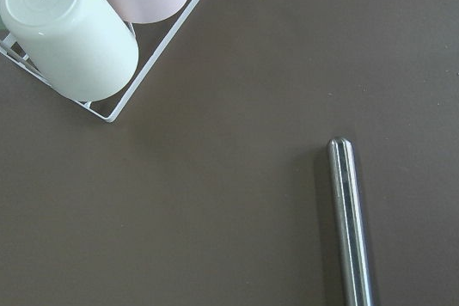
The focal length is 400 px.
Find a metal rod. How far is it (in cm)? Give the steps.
Position in the image: (358, 293)
Edge pixels: (340, 236), (363, 233)
Size in pixels = sqrt((363 - 340)^2 + (236 - 233)^2) = 23 px
Real size ≈ 2.1 cm
Depth = focal length * real size / size in pixels = 400 * 2.1 / 23 = 36.5 cm
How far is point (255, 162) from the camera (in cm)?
38.7
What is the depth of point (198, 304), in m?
0.358
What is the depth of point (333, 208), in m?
0.380
